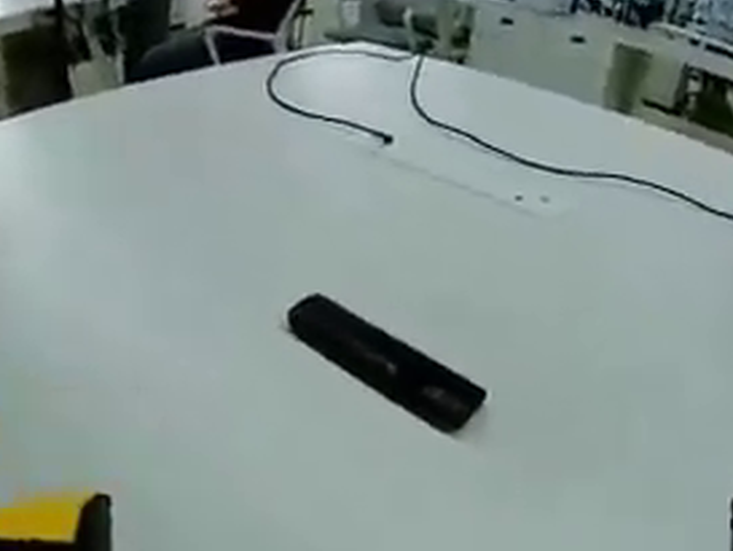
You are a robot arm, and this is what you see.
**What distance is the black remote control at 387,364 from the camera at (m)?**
0.37 m

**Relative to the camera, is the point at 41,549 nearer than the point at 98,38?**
yes

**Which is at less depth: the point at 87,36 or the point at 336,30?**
the point at 87,36

